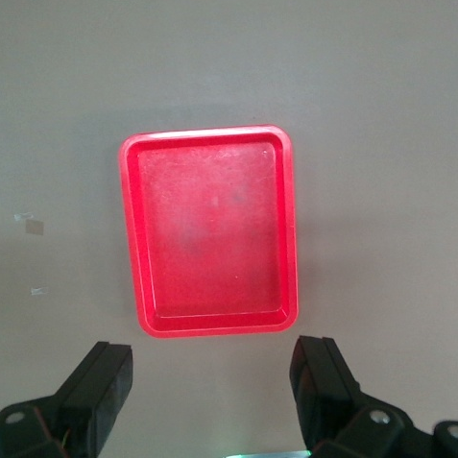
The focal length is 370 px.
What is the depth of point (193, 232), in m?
0.612
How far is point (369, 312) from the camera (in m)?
0.636
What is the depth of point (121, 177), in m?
0.572
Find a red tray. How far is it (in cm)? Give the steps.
Location: (209, 193)
Edge pixels: (204, 129), (216, 334)
Size in pixels = sqrt((216 - 204)^2 + (334 - 129)^2) = 205 px
Real size ≈ 33.2 cm
Distance = focal length * real size / size in pixels = 370 * 33.2 / 205 = 59.9 cm
